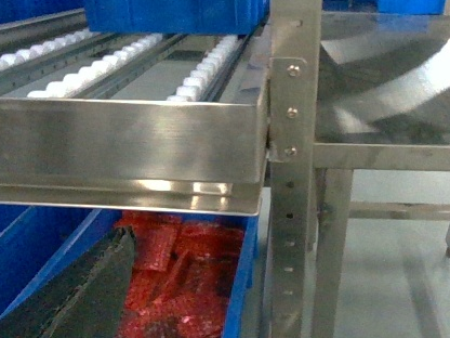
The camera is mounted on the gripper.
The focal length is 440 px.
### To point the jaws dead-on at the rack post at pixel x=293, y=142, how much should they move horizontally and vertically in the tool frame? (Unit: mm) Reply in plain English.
The sideways and vertical offset from the gripper's axis to the rack post at pixel x=293, y=142 is 16 mm right and 181 mm down.

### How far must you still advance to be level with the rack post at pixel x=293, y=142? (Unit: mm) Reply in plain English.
The approach-axis offset between the TCP and the rack post at pixel x=293, y=142 is 352 mm.

